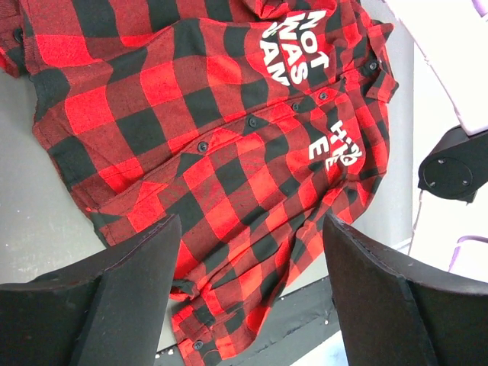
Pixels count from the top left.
the plaid shirt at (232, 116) distance from fingertips: 254 mm
